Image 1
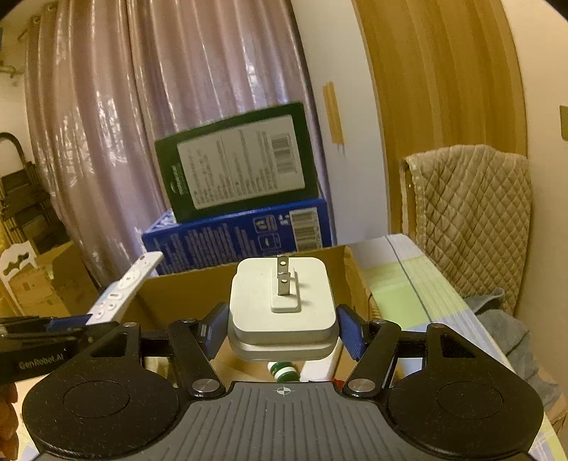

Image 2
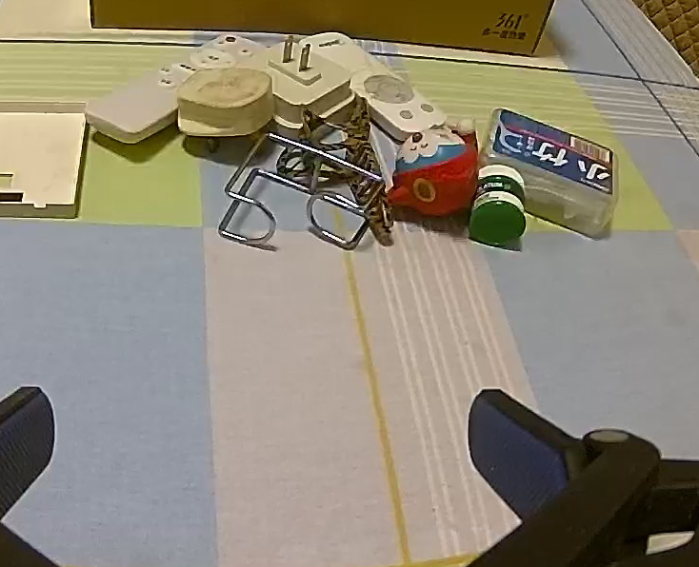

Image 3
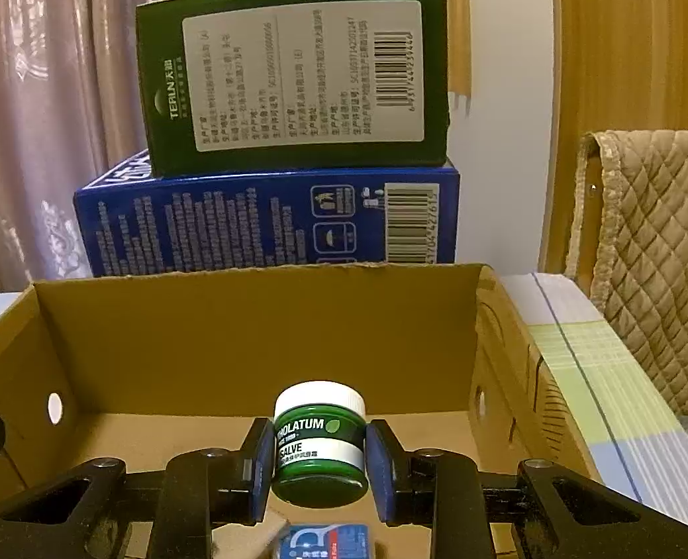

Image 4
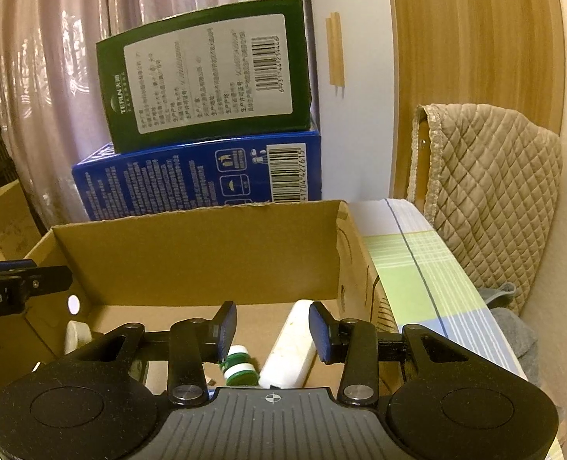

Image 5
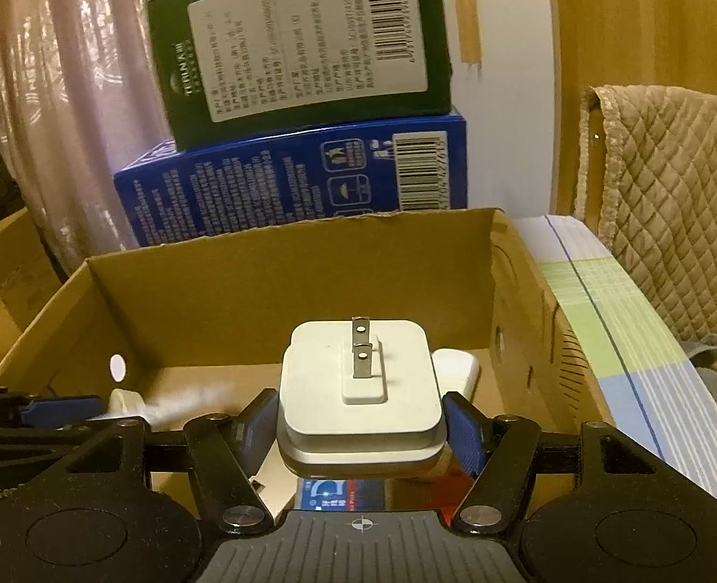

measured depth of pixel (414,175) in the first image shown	18.7 inches
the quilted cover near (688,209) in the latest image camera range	16.2 inches
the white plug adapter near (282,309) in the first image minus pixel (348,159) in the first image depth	-27.4 inches
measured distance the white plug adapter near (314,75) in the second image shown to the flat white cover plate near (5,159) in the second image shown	7.2 inches
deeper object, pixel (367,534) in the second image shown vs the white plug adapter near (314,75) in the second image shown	the white plug adapter near (314,75) in the second image shown
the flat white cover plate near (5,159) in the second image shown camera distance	13.7 inches
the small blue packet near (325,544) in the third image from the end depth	9.6 inches
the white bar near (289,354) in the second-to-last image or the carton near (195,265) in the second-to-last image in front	the white bar
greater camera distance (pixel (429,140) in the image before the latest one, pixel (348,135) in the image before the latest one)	pixel (348,135) in the image before the latest one
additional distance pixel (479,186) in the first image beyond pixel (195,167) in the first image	6.3 inches
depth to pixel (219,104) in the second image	14.1 inches
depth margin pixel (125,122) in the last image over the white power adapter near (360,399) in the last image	42.2 inches
